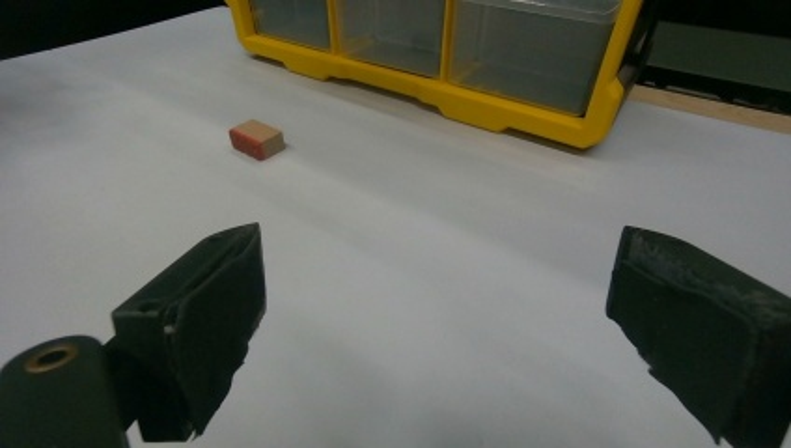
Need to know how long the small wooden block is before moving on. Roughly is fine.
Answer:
It's about 38 mm long.
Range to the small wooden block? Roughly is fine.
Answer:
Looks like 297 mm.
